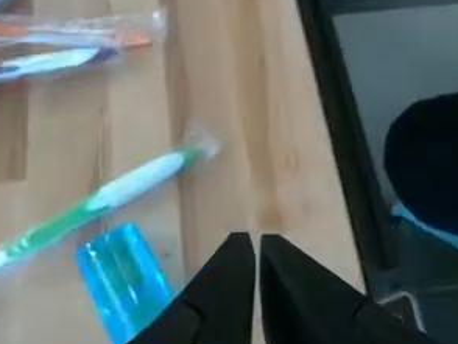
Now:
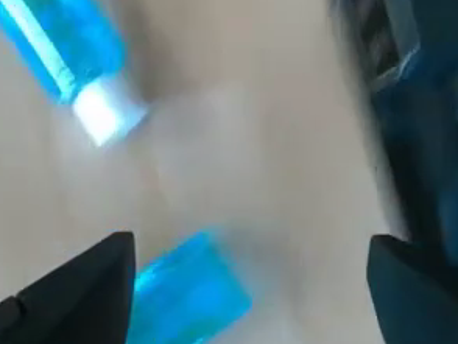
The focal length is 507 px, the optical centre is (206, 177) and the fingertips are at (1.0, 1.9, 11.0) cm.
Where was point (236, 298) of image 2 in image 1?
out of view
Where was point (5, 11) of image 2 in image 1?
[93, 281]
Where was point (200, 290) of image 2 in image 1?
out of view
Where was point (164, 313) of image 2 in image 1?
out of view
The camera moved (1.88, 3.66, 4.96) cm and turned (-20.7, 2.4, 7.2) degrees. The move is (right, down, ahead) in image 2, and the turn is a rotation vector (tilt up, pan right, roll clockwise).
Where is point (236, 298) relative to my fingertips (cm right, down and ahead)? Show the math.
Same point in image 1: out of view, so can't triangulate
Estimated depth ≈ 20.2 cm
Right of the camera = (x - centre x) · depth / focal length = (236 - 206) · 20.2 / 507 = 1.2 cm
Down from the camera = (y - centre y) · depth / focal length = (298 - 177) · 20.2 / 507 = 4.8 cm
From the fingertips = (right, down, depth) - fingertips = (1.2, 4.8, 20.2) - (1.0, 1.9, 11.0) = (0.2, 2.9, 9.2) cm
Would the fingertips close on that exact spot? no
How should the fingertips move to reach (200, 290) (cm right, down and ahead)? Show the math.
Same point in image 1: out of view, so can't triangulate
Estimated depth ≈ 19.9 cm
Right of the camera = (x - centre x) · depth / focal length = (200 - 206) · 19.9 / 507 = -0.2 cm
Down from the camera = (y - centre y) · depth / focal length = (290 - 177) · 19.9 / 507 = 4.4 cm
From the fingertips = (right, down, depth) - fingertips = (-0.2, 4.4, 19.9) - (1.0, 1.9, 11.0) = (-1.2, 2.5, 8.9) cm
Would the fingertips close on that exact spot? no
